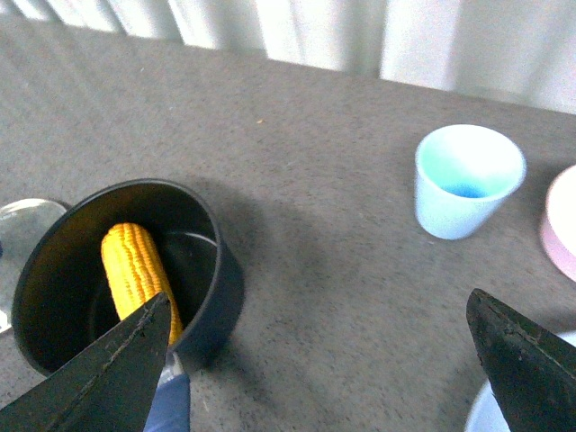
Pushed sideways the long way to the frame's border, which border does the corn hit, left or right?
Right
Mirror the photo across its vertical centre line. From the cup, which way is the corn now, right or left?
Right
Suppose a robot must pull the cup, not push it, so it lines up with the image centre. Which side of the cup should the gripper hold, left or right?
Left
